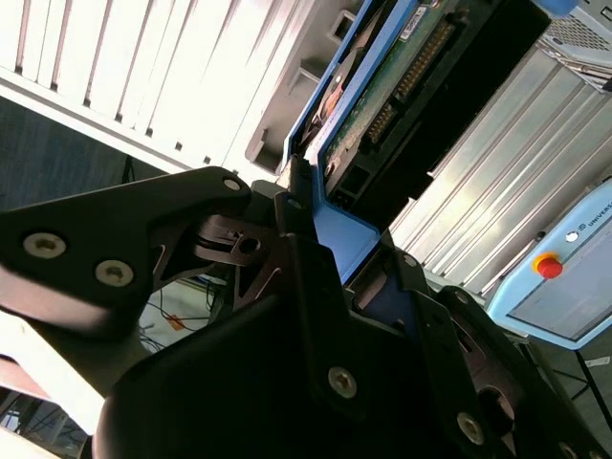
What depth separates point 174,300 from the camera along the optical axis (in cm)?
152.5

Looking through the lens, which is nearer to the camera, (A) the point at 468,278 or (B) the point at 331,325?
(B) the point at 331,325

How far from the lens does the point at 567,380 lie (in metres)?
1.742

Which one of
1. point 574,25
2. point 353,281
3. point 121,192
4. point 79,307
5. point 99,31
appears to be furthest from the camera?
point 99,31

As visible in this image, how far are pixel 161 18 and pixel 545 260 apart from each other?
1.891 feet

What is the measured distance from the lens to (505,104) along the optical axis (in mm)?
458

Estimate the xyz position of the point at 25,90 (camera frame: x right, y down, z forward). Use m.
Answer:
(-0.342, -0.168, 0.458)

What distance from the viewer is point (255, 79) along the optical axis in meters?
0.449

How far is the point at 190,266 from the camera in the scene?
104 millimetres

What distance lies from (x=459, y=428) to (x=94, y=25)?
0.512 metres

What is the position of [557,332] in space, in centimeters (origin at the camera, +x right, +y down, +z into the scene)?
(41.8, 17.4, 62.1)

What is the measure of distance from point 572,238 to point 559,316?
163 millimetres

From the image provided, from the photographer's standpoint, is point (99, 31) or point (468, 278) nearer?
point (99, 31)

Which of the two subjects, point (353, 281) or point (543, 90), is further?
point (543, 90)

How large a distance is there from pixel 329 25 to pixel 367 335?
407 millimetres

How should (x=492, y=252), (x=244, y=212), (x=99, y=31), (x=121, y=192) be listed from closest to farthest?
(x=121, y=192)
(x=244, y=212)
(x=99, y=31)
(x=492, y=252)

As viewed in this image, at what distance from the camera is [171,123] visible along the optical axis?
1.568 ft

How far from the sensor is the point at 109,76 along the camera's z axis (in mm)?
448

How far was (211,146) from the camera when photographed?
0.493 meters

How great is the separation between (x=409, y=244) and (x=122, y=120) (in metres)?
0.429

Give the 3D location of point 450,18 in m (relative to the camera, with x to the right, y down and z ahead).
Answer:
(0.041, -0.058, 0.104)

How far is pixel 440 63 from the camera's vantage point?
4.25 inches

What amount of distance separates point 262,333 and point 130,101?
474 mm
